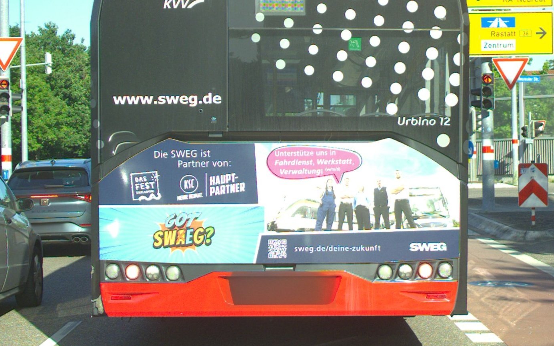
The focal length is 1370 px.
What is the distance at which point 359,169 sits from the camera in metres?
9.02

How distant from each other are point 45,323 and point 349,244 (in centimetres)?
427

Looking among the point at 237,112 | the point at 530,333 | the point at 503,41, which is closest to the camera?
the point at 237,112

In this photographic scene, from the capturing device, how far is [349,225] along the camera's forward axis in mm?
9046

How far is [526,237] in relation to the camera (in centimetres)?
2278

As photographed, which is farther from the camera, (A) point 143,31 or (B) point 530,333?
(B) point 530,333

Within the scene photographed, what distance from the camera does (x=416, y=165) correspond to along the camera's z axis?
357 inches

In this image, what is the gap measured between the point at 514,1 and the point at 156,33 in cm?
2245

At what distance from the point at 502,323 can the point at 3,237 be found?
4.39 m

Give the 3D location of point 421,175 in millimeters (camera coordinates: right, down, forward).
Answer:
(961, 19, 9118)

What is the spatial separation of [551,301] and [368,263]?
5314mm

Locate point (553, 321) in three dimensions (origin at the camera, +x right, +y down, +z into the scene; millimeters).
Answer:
(2492, 1325, 12283)

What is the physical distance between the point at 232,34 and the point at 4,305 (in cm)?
410

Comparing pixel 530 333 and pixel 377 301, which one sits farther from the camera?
pixel 530 333

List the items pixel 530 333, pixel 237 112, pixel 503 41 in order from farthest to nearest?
pixel 503 41, pixel 530 333, pixel 237 112

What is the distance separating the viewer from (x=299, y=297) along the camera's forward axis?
914 centimetres

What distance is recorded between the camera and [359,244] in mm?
9064

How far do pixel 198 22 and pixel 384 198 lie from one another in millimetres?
1685

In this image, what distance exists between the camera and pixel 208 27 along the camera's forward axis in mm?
9065

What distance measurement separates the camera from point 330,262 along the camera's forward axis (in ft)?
29.7

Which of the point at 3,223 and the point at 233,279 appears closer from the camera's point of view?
the point at 233,279

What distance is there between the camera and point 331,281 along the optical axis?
9112 millimetres

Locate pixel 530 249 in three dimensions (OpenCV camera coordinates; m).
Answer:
(3.80, 1.14, 20.48)
